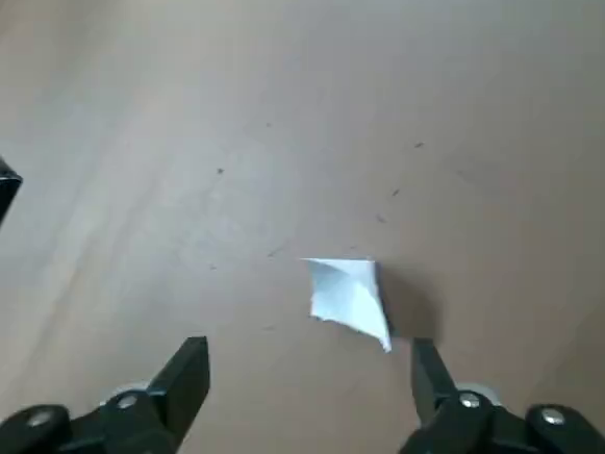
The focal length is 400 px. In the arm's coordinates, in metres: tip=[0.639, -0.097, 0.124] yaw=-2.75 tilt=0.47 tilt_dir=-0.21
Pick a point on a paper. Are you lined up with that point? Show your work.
Paper: pixel (346, 292)
Going straight down, the gripper lands at: (381, 317)
Offset right in the image ≈ -0.028 m
Offset up in the image ≈ 0.014 m
Image right, in the arm's axes = (cos(yaw), sin(yaw)) = (cos(-2.75), sin(-2.75)) = (-0.924, -0.382)
Image up, in the arm's axes = (-sin(yaw), cos(yaw)) = (0.382, -0.924)
Move = offset right × image right + offset up × image up = -0.028 × (-0.924, -0.382) + 0.014 × (0.382, -0.924) = (0.031, -0.002) m
Goal = tip + move = (0.639, -0.097) + (0.031, -0.002) = (0.670, -0.099) m
Length of the move = √(0.031² + (-0.002)²) = 0.031 m
Lined up (within 0.02 m)? 0.031 ≥ 0.02, so no
